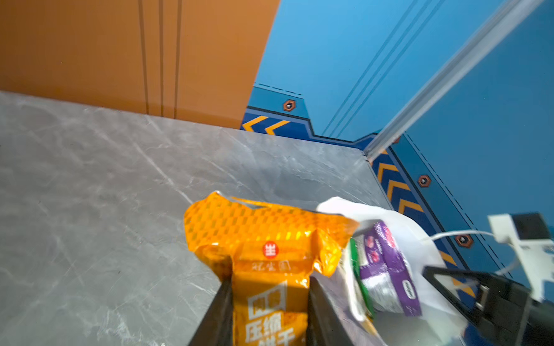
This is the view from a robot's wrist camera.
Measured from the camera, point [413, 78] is 0.708 m away.
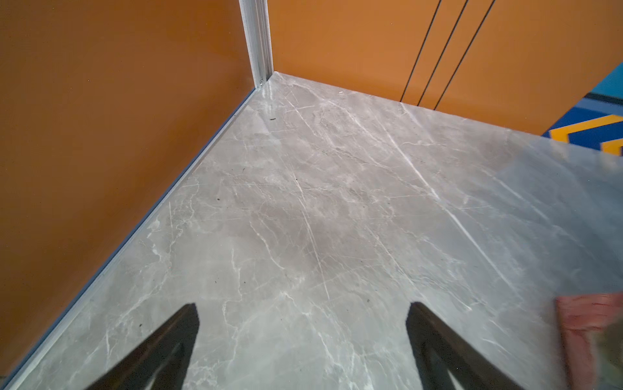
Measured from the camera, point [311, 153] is 0.396 m away.
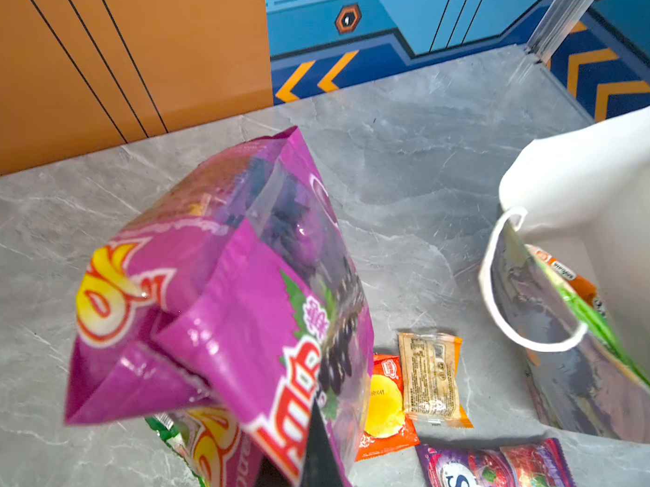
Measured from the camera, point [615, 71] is 0.617 m away.
